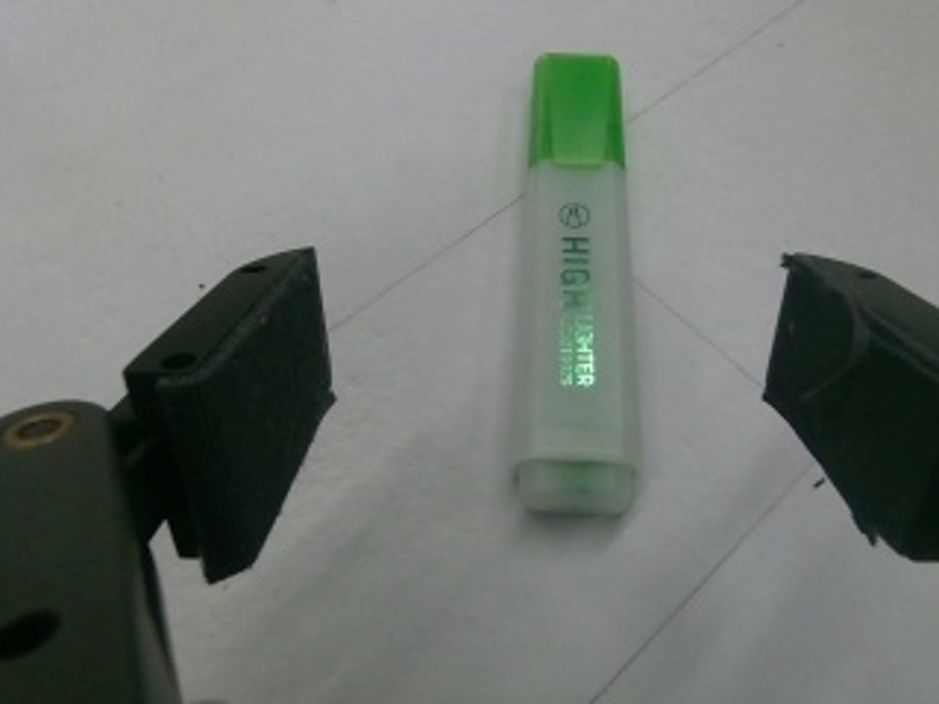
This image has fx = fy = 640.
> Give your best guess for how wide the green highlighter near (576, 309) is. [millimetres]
24 millimetres
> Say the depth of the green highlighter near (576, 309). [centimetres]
13.4 centimetres
